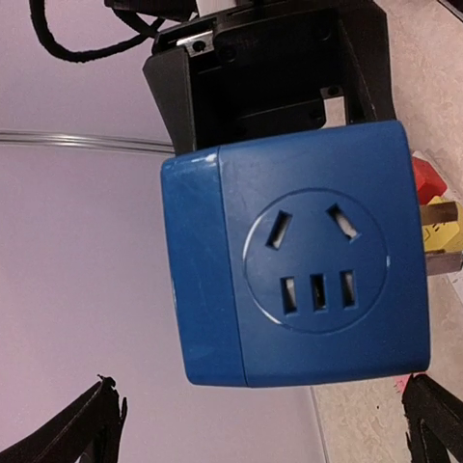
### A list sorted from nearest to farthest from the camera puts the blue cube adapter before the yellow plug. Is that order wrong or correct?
Correct

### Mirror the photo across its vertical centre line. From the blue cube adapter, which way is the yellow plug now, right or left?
Left

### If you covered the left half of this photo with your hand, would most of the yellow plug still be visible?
Yes

